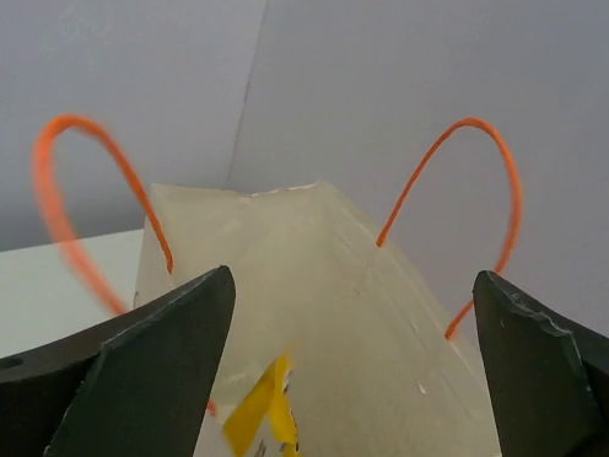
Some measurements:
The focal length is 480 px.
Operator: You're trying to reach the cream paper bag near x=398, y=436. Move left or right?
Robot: right
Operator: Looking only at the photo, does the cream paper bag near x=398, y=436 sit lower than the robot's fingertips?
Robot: yes
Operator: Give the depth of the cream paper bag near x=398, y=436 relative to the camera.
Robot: around 29.6 cm
